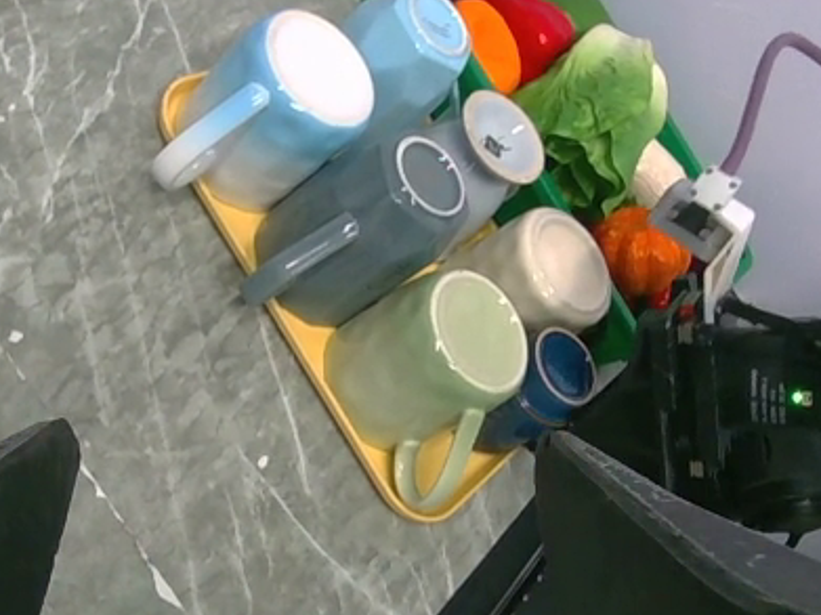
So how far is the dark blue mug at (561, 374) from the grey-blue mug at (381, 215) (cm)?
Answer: 15.2 cm
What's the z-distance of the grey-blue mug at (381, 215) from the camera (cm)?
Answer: 41.7 cm
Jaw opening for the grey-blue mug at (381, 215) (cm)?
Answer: 7.5 cm
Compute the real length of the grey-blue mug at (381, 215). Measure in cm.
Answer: 13.4 cm
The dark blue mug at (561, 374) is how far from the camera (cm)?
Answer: 48.3 cm
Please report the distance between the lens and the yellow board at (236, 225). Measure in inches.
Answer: 19.2 in
